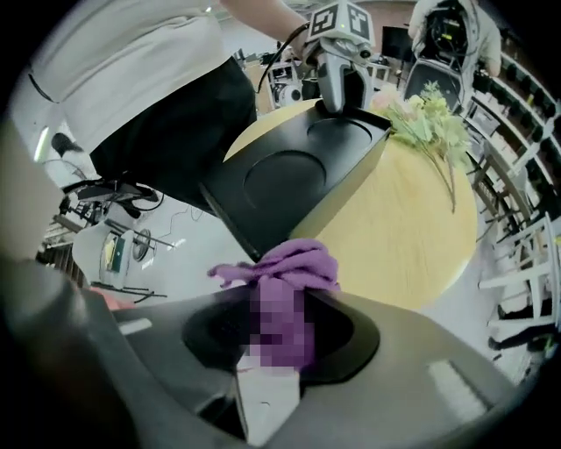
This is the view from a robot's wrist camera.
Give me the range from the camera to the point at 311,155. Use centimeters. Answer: 12.7cm
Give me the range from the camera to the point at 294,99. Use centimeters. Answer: 165.6cm
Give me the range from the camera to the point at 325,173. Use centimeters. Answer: 12.0cm
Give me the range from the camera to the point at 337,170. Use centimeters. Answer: 12.1cm
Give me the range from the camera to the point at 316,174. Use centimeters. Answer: 12.0cm
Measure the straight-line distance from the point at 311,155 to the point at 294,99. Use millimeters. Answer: 2370mm
